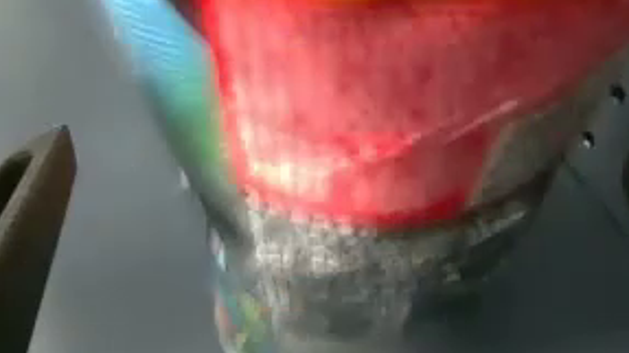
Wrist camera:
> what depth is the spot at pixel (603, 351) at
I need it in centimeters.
22.2 centimeters
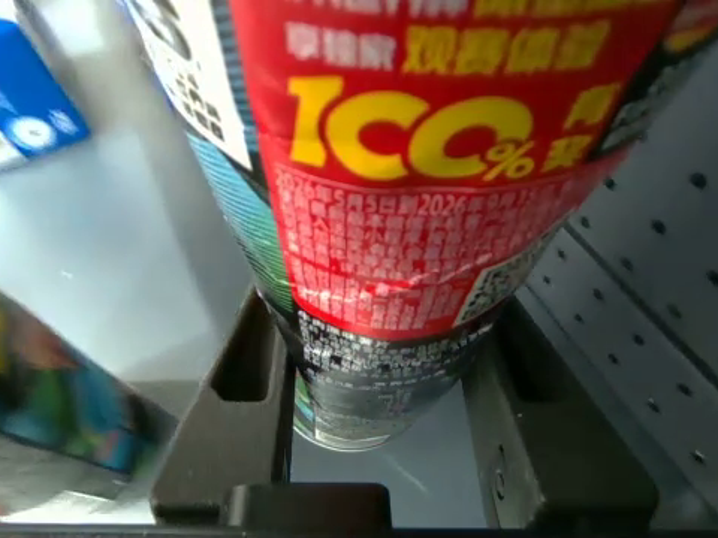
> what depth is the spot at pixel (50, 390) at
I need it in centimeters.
16.9 centimeters
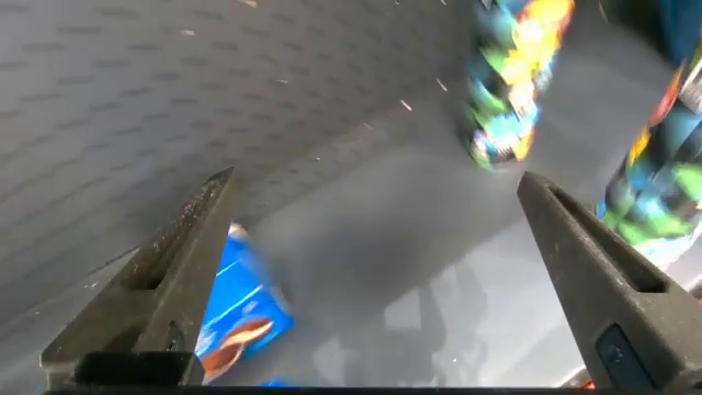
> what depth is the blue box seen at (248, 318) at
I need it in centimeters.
28.4 centimeters
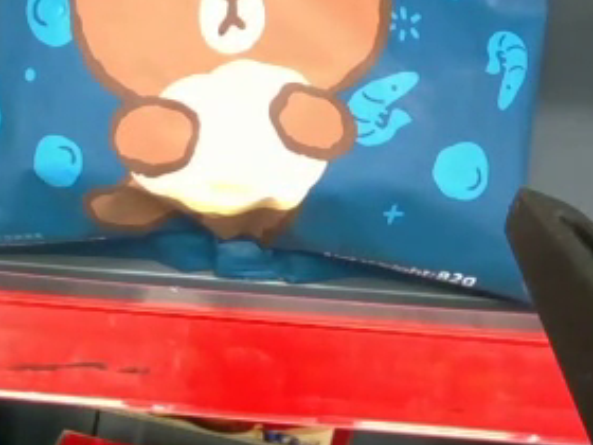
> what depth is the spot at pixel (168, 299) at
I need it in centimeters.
22.9 centimeters
